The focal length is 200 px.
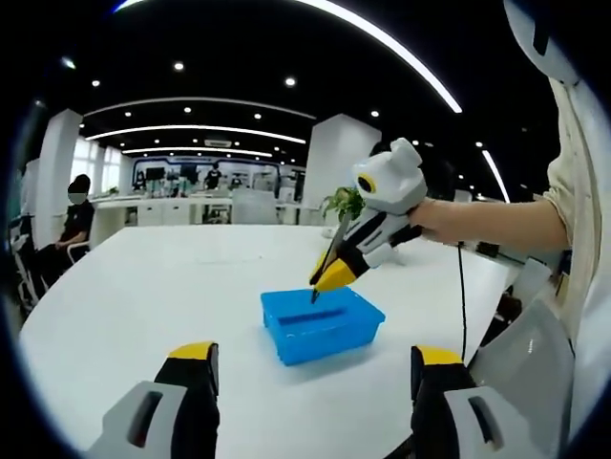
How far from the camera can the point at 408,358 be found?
0.263 meters

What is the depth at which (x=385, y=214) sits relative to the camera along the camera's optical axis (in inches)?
9.26

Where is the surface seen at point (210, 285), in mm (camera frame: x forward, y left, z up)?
(405, 238, -81)

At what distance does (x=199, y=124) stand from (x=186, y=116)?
1.336 feet

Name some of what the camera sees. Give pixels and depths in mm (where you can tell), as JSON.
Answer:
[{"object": "container", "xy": [321, 326]}, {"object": "tweezers", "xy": [321, 272], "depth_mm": 244}]

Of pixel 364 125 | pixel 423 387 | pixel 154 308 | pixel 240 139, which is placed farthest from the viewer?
pixel 240 139

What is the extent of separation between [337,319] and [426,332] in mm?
184

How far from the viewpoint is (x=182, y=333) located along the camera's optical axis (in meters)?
0.242

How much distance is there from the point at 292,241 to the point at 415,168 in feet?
2.405

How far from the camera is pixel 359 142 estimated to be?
3.203 meters

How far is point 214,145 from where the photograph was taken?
13.668ft

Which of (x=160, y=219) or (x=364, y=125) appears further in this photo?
(x=364, y=125)

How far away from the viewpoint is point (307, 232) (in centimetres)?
111.8

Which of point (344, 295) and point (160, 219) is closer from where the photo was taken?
point (344, 295)

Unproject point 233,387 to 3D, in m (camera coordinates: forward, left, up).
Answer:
(0.180, 0.097, -0.161)

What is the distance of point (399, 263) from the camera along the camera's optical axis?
772 mm

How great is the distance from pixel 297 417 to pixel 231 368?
0.105 metres

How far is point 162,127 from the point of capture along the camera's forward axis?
2.942 metres
